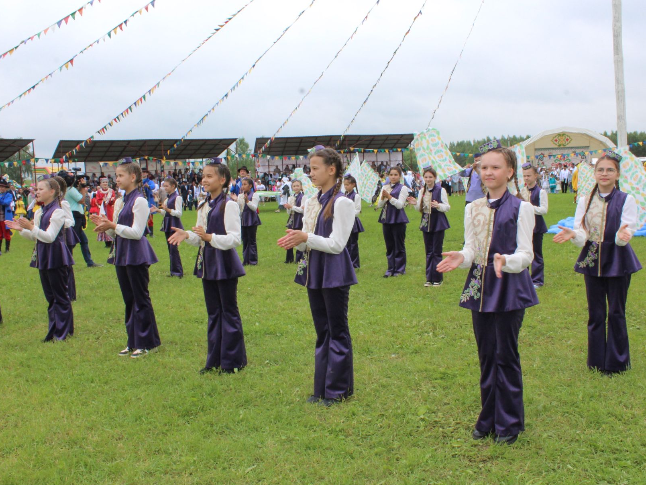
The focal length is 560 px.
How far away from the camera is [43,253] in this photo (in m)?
6.47

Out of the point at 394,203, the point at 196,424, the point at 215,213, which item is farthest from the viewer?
the point at 394,203

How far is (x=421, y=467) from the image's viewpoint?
3502mm

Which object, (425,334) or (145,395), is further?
(425,334)

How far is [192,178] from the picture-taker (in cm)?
3052

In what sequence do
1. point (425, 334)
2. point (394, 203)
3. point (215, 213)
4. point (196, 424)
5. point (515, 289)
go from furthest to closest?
point (394, 203), point (425, 334), point (215, 213), point (196, 424), point (515, 289)

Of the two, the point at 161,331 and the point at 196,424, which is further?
the point at 161,331

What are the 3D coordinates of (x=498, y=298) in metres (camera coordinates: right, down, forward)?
(1.10, 0.35, 3.47)

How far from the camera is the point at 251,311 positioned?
7.69m

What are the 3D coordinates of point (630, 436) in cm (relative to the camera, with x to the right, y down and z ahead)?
(208, 131, 370)

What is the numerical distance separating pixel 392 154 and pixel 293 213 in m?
27.4

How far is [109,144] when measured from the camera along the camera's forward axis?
105 feet

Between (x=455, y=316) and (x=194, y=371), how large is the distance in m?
3.21

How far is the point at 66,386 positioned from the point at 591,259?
4773 mm

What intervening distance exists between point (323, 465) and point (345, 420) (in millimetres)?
622

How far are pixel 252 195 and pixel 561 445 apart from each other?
993 centimetres

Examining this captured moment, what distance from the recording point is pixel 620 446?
3.58 m

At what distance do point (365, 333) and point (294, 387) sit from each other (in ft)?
5.49

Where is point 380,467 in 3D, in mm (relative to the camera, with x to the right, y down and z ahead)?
(361, 1424, 3524)

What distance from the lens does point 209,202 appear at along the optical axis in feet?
17.1

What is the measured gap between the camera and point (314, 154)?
4.36 meters

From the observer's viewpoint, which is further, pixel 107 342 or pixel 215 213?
pixel 107 342

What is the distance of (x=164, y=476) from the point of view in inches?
141
